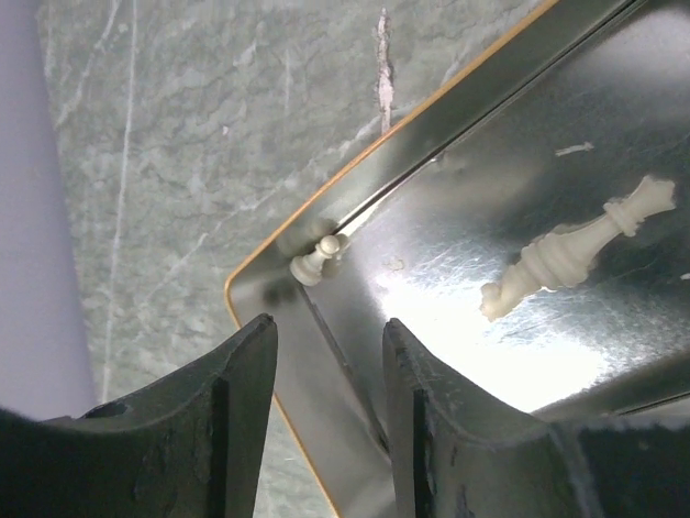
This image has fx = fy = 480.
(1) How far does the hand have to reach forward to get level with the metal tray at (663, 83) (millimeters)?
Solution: 51 millimeters.
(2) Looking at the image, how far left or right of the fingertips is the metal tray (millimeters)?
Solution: Right 99 millimeters.
